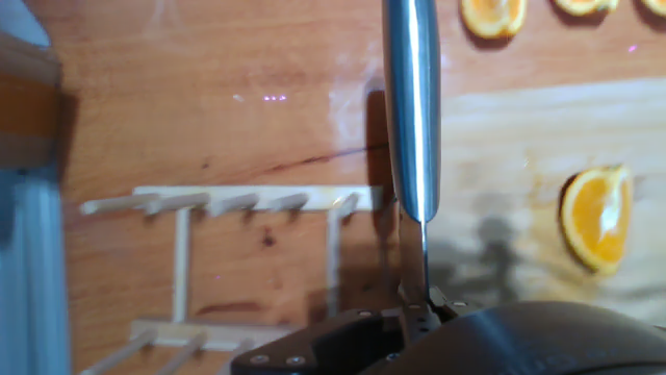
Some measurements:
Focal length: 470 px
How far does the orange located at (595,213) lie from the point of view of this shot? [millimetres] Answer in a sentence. The orange located at (595,213) has a depth from the camera of 344 millimetres.
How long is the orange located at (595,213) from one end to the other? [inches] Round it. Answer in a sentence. The object referred to as the orange located at (595,213) is roughly 3 inches long.
